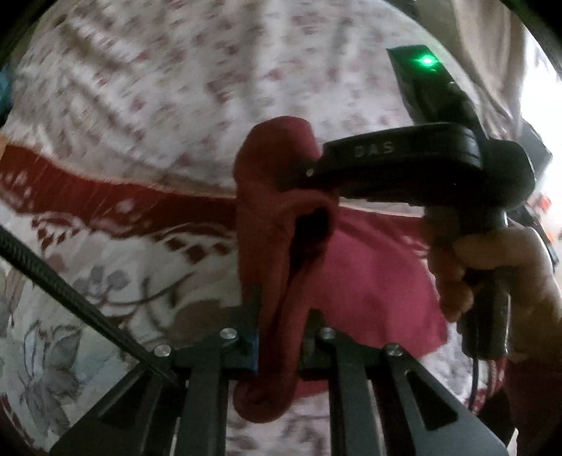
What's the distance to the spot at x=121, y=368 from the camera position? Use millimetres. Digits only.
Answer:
125
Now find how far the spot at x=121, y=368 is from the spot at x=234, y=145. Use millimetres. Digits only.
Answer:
340
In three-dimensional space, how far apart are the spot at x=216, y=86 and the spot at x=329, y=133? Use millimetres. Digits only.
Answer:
219
